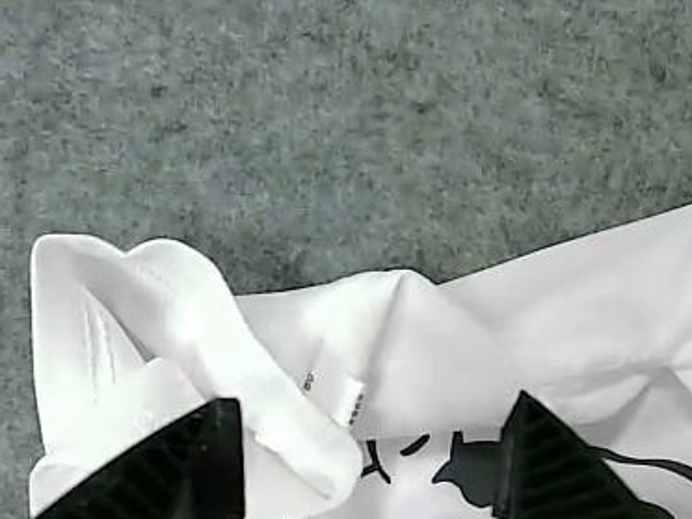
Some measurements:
Question: quick q: the small tag near x=348, y=400 farther from cam than the spot at pixel x=447, y=32? (Y/N)
Answer: N

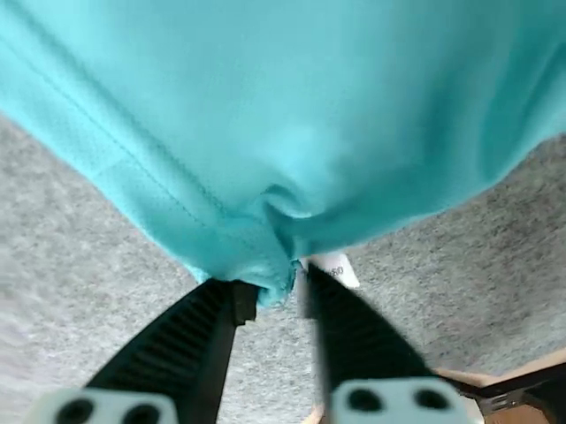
Question: quick q: the spot at pixel x=416, y=274 farther from cam than the teal knit shirt near x=292, y=105? (Y/N)
Answer: Y

